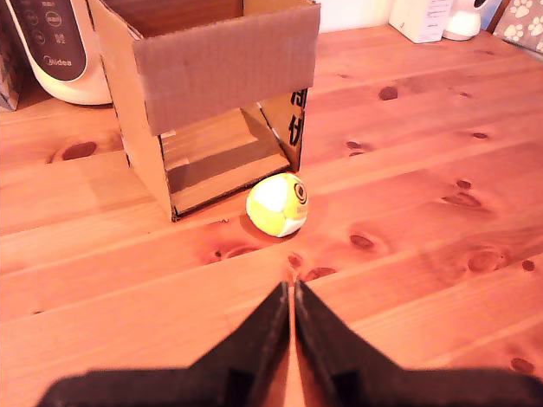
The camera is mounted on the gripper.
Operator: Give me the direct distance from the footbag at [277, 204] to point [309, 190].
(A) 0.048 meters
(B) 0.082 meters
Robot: (B) 0.082 meters
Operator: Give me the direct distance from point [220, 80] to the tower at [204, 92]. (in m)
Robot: 0.015 meters
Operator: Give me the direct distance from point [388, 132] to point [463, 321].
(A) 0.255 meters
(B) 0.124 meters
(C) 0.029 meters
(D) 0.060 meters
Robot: (A) 0.255 meters
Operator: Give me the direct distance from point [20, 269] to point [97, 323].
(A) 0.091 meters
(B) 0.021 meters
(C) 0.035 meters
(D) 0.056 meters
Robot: (A) 0.091 meters
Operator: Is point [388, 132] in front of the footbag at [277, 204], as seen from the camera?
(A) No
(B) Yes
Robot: (A) No
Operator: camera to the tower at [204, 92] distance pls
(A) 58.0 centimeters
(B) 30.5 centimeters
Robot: (B) 30.5 centimeters
